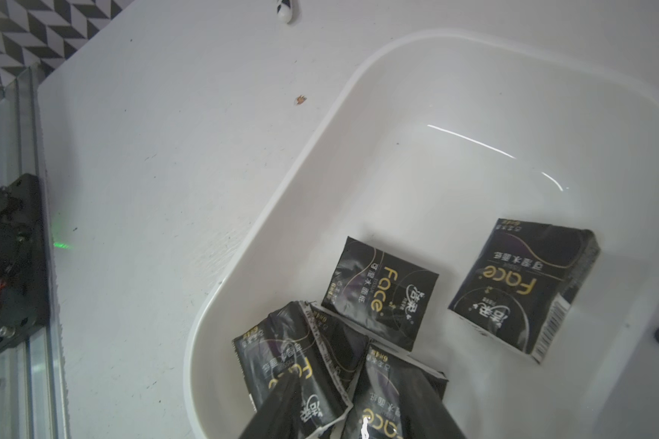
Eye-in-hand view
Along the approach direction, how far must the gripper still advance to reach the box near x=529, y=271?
48 mm

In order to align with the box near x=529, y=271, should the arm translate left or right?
right

